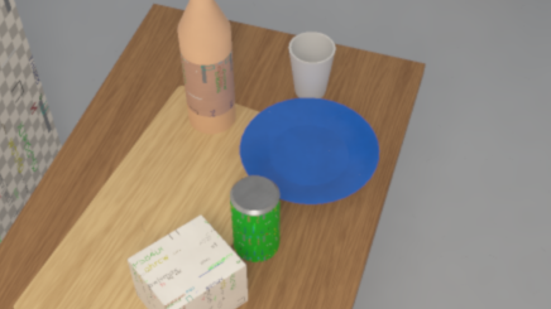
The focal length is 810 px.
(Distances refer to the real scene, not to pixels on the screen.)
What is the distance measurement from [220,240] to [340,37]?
1.523 meters

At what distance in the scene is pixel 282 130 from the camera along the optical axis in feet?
4.233

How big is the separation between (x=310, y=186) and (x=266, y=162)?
0.264ft

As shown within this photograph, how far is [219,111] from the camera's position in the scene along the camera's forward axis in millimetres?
1257

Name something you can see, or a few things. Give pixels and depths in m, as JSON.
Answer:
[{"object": "can", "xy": [255, 217], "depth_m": 1.049}, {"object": "cup", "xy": [311, 73], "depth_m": 1.281}, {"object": "bottle", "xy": [206, 54], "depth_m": 1.162}, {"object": "plate", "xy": [310, 149], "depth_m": 1.266}]

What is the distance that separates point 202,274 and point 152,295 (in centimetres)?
7.0

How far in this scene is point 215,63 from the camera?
46.44 inches

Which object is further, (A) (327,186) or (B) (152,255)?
(A) (327,186)

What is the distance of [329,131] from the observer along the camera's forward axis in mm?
1290

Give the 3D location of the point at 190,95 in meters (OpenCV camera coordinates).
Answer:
(-0.130, -0.090, 1.242)

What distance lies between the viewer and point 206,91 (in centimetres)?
121.8

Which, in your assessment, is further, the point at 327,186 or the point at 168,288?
the point at 327,186

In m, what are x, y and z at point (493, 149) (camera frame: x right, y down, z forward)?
(0.590, -0.014, 2.188)

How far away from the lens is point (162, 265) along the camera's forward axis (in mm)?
1027

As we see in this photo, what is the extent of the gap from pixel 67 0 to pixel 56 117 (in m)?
0.500

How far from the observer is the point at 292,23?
99.04 inches

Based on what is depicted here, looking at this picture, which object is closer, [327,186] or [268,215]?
[268,215]

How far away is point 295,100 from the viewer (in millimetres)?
1314
